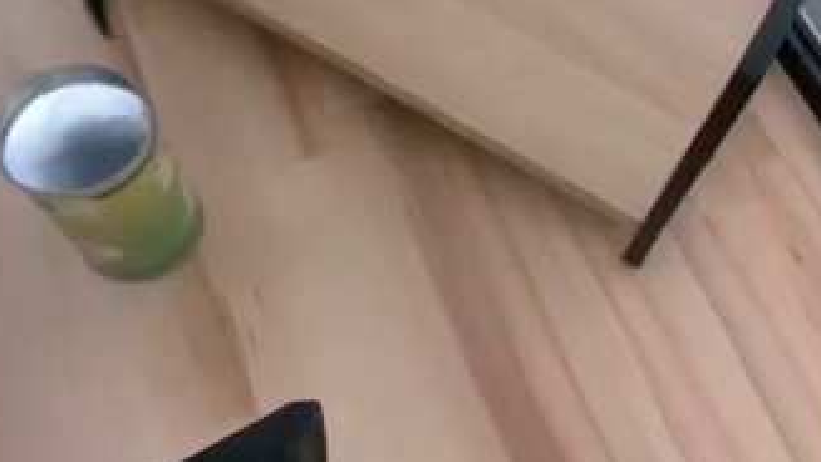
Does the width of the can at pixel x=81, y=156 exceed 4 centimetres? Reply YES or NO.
YES

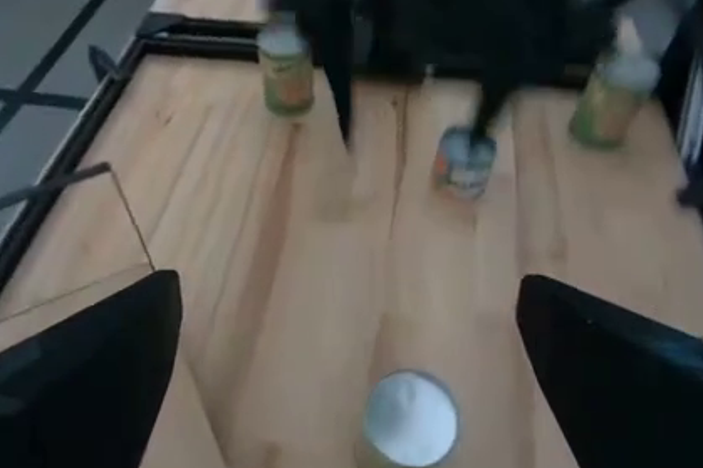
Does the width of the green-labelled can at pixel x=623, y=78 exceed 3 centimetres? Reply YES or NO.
YES

